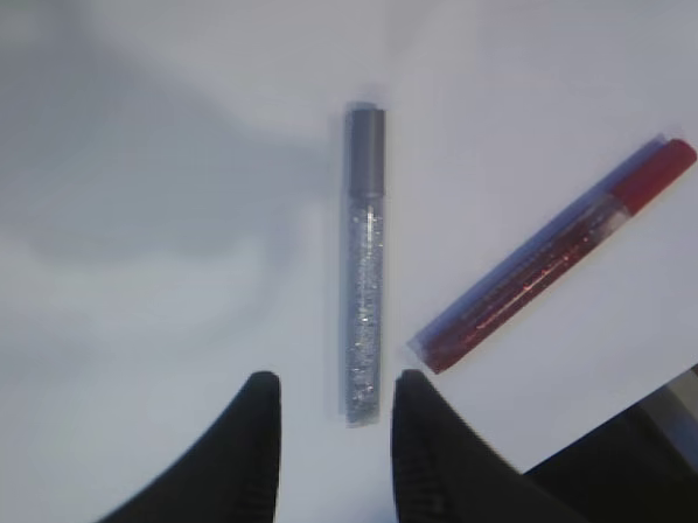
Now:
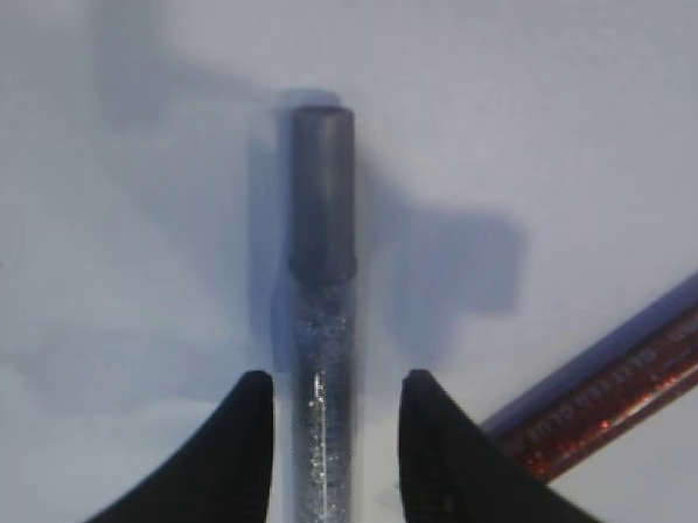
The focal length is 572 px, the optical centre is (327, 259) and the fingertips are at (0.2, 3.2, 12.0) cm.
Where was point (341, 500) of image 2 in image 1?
[376, 336]
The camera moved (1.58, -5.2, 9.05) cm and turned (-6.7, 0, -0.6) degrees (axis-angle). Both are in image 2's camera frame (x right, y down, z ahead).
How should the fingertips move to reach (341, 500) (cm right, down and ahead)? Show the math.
Match in image 1: (376, 336)
Lens distortion: small
Without the rotation = (376, 336) rotated by (6.7, 0, 0.6) degrees = (375, 269)
Shift in y = 269 - 500 = -231 px
Pixels from centre = 269 - 259 = 10 px
Depth = (focal length * move down - pixels from centre * move ahead) / shift = (572 * (-5.2) - 10 * 9.05) / (-231) = (-2974.4 - 90.5) / (-231) = -3064.9 / (-231) = 13.3 cm
Right of the camera = (x - centre x) * depth / focal length = (341 - 327) * 13.3 / 572 = 0.3 cm
Down from the camera = (y - centre y) * depth / focal length = (500 - 259) * 13.3 / 572 = 5.6 cm
From the fingertips = (right, down, depth) - fingertips = (0.3, 5.6, 13.3) - (0.2, 3.2, 12.0) = (0.1, 2.4, 1.3) cm
Between the fingers? no
